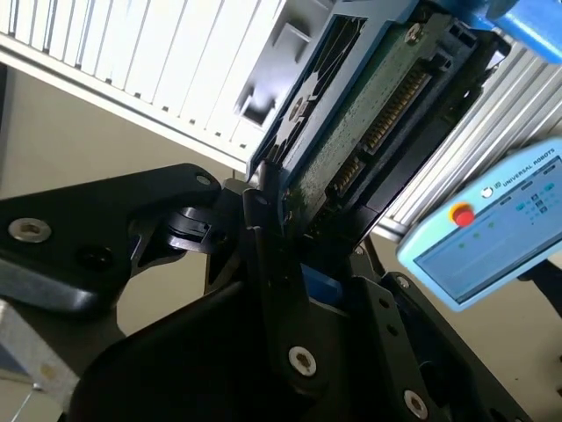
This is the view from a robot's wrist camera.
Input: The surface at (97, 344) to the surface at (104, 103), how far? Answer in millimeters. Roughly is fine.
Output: 503 mm
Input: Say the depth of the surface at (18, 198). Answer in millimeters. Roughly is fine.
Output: 68 mm
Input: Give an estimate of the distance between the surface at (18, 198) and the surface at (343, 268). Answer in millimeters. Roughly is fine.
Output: 88 mm
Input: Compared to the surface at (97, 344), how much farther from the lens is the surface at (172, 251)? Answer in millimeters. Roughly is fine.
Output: 39 mm
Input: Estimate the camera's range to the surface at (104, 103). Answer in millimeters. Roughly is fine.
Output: 479 mm
